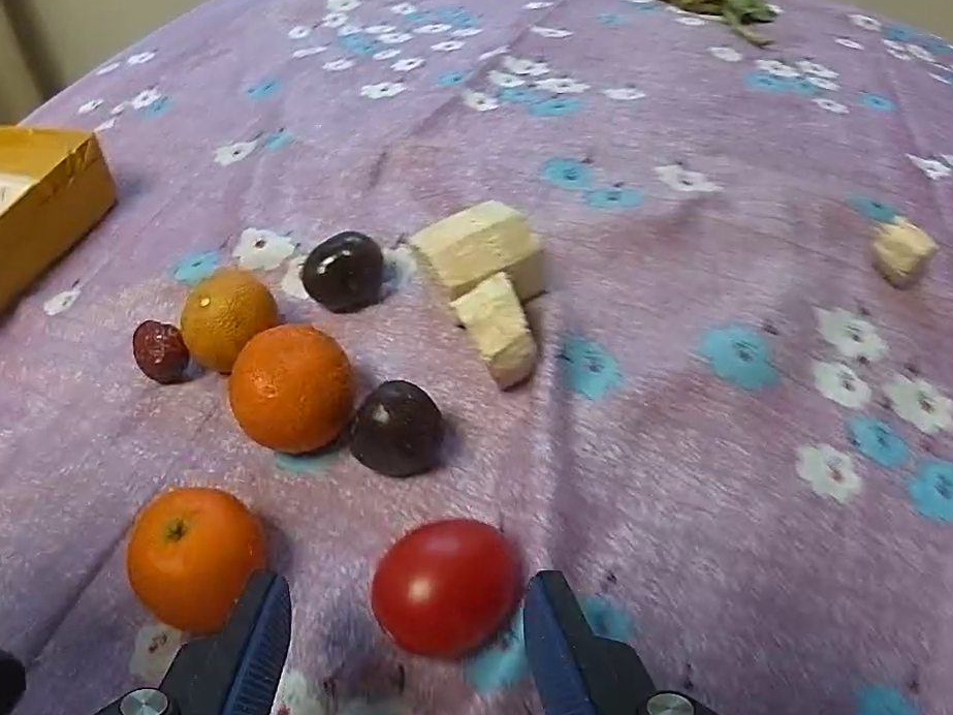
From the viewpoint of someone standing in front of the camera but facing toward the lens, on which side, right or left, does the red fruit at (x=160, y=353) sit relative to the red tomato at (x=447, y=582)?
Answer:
Right.
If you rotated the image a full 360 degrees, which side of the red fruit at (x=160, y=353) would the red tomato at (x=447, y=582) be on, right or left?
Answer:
Right.
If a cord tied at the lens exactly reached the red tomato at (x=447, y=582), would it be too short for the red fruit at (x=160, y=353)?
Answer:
Yes.
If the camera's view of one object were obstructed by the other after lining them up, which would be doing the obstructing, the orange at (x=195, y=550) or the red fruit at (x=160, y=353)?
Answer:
The orange.
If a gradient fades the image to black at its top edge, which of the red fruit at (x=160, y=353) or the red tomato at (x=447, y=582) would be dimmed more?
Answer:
The red fruit.
